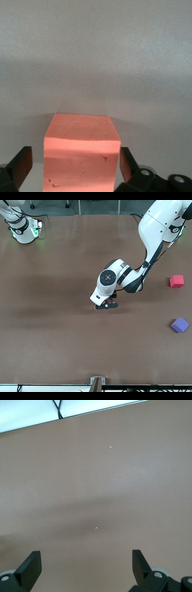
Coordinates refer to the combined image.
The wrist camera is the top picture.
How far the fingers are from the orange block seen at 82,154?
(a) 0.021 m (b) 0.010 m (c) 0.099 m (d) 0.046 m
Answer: d
